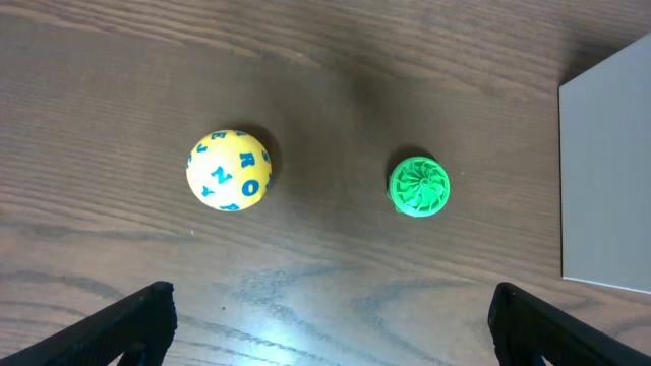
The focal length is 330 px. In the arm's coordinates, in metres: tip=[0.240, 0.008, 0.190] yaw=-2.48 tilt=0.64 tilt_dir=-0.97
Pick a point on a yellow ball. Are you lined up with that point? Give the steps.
Yellow ball: pixel (229, 162)
Where the gripper would land, going straight down: (315, 262)
Gap right in the picture ≈ -0.065 m
Gap up in the picture ≈ 0.074 m
Picture right, in the arm's axes = (cos(yaw), sin(yaw)) = (cos(-2.48), sin(-2.48)) = (-0.789, -0.614)
Picture up, in the arm's axes = (-sin(yaw), cos(yaw)) = (0.614, -0.789)
Move = gap right * picture right + gap up * picture up = -0.065 * (-0.789, -0.614) + 0.074 * (0.614, -0.789) = (0.097, -0.018) m
New position = tip + move = (0.240, 0.008) + (0.097, -0.018) = (0.337, -0.010) m
Distance to move = sqrt(0.097^2 + (-0.018)^2) = 0.099 m
Lined up (within 0.02 m)? 0.099 >= 0.02, so no
